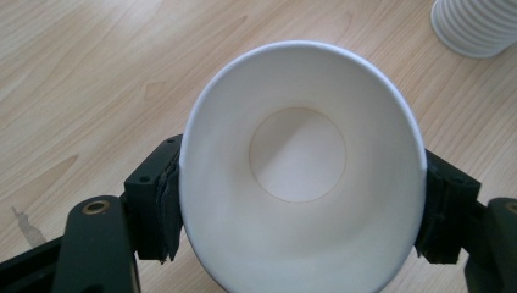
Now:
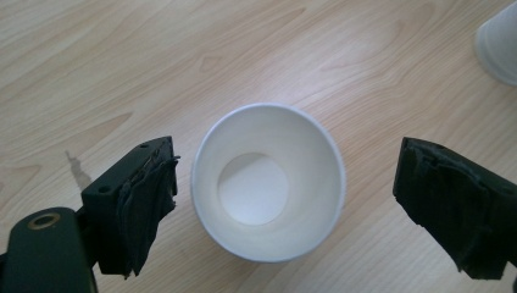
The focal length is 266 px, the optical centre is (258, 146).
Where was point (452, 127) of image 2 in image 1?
[420, 113]
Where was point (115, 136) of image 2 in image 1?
[63, 182]
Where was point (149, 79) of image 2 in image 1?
[92, 117]
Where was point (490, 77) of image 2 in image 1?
[452, 54]
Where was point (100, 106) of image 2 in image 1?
[44, 154]
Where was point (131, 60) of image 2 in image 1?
[72, 100]
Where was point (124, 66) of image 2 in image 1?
[66, 108]
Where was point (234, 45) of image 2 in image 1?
[177, 67]
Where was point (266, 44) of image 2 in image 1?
[210, 60]
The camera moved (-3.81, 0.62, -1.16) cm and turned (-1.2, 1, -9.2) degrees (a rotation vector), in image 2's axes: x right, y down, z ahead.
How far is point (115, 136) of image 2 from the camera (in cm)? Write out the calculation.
Match in image 1: (63, 182)
Lens distortion: small
With the camera's turn undone = (63, 182) rotated by (1.2, -1, 9.2) degrees = (53, 144)
Parallax in x = 53 - 115 = -62 px
Pixels from centre = 53 - 258 = -205 px
Depth = (focal length * move right - pixels from centre * move ahead) / parallax = (266 * (-3.81) - (-205) * (-1.16)) / (-62) = (-1013.46 - 237.8) / (-62) = -1251.26 / (-62) = 20.2 cm
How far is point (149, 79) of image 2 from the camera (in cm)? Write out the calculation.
Match in image 1: (92, 117)
Lens distortion: small
With the camera's turn undone = (92, 117) rotated by (1.2, -1, 9.2) degrees = (92, 84)
Parallax in x = 92 - 149 = -57 px
Pixels from centre = 92 - 258 = -166 px
Depth = (focal length * move right - pixels from centre * move ahead) / parallax = (266 * (-3.81) - (-166) * (-1.16)) / (-57) = (-1013.46 - 192.56) / (-57) = -1206.02 / (-57) = 21.2 cm
